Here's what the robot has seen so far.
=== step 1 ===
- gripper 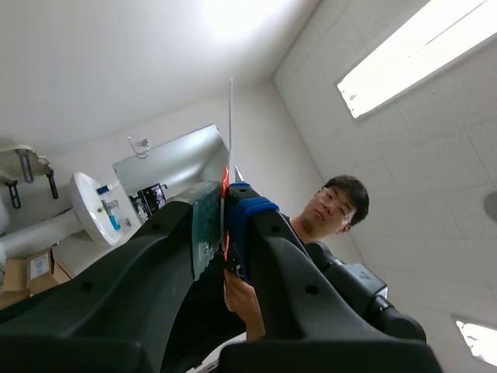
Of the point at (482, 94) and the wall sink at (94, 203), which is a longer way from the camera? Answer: the wall sink at (94, 203)
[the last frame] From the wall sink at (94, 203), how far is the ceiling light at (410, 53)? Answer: 2.08 meters
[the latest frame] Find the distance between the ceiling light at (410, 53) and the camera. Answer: 1.44 meters
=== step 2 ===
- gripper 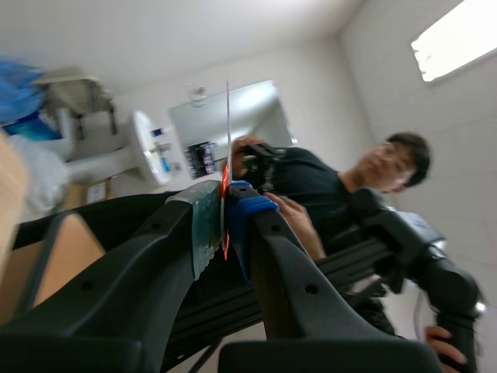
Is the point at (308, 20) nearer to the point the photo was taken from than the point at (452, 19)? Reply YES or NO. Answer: NO
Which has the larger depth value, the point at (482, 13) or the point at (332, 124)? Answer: the point at (332, 124)
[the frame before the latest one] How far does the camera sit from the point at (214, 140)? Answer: 2.59 meters
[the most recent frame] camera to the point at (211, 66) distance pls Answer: 2.27 meters
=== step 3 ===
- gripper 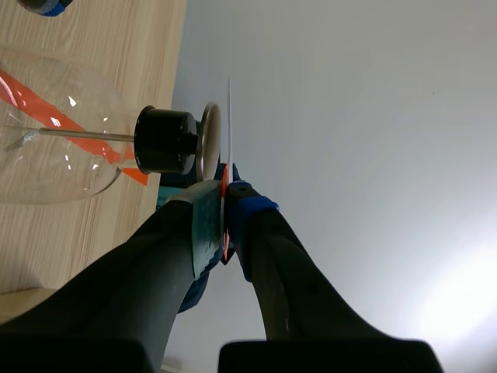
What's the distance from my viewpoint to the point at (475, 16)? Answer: 0.90 meters
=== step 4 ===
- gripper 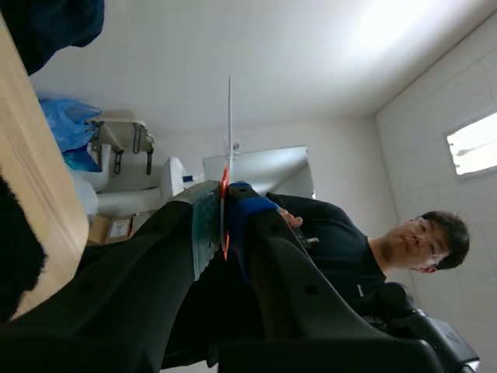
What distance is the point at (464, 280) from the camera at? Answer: 1.86 meters
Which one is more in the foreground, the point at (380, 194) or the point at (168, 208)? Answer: the point at (168, 208)
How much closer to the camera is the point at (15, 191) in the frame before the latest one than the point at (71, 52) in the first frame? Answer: 1.06 meters
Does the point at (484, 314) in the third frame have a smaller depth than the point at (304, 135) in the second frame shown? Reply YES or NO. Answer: YES
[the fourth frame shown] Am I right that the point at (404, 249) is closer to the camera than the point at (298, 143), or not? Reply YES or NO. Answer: YES
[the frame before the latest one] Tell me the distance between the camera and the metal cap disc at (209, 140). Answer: 0.16 meters
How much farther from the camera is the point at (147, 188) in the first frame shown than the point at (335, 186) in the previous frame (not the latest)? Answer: 1.54 meters
